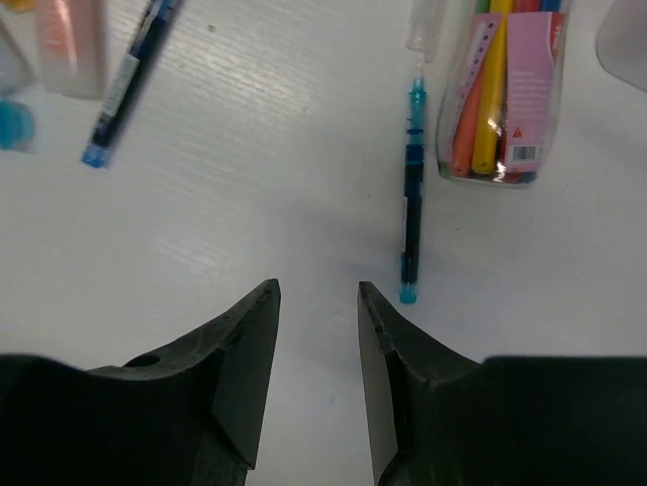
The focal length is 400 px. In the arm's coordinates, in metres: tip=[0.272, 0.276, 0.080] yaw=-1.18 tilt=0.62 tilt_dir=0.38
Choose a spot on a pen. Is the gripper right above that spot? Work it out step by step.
Pen: at (158, 15)
Where the gripper would land: (321, 244)
Gap right in the image ≈ -0.073 m
Gap up in the image ≈ 0.109 m
Image right, in the arm's axes = (cos(yaw), sin(yaw)) = (cos(-1.18), sin(-1.18)) = (0.381, -0.925)
Image up, in the arm's axes = (-sin(yaw), cos(yaw)) = (0.925, 0.381)
Move = gap right × image right + gap up × image up = -0.073 × (0.381, -0.925) + 0.109 × (0.925, 0.381) = (0.073, 0.109) m
New position = tip + move = (0.272, 0.276) + (0.073, 0.109) = (0.345, 0.385) m
Distance to move = √(0.073² + 0.109²) = 0.131 m
Lined up (within 0.02 m)? 0.131 ≥ 0.02, so no
